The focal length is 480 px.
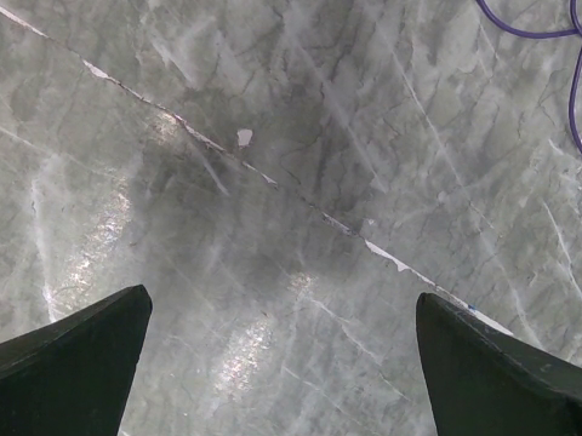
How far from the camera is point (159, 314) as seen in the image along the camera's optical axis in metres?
0.194

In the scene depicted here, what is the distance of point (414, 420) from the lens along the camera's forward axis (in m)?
0.221

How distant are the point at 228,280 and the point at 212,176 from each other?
1.69 inches

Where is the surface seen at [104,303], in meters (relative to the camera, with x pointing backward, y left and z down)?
(-0.126, 0.050, 0.023)

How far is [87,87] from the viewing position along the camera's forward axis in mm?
172

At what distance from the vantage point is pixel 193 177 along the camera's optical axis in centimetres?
18.3

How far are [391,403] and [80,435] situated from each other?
152 mm

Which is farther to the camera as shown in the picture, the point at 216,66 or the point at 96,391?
the point at 216,66

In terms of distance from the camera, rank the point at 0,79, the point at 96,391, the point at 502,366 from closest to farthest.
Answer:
1. the point at 502,366
2. the point at 96,391
3. the point at 0,79

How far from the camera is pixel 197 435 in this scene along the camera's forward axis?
208 millimetres

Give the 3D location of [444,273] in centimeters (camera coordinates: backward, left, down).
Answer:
(-20.5, -6.7, 2.4)

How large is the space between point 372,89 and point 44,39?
118 mm

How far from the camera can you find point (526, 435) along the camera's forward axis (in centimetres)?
7.5

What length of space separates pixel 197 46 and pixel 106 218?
72 millimetres

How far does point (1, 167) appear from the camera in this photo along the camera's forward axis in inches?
6.85

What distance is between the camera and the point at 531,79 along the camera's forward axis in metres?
0.190

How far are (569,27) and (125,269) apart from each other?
200mm

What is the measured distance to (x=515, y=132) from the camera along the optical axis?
19.5 cm

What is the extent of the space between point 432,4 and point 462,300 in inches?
4.84

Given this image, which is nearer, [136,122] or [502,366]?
[502,366]

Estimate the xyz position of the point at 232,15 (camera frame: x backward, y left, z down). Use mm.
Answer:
(-172, 21, -72)

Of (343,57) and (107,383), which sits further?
(343,57)

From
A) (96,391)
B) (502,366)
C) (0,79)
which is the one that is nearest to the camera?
(502,366)
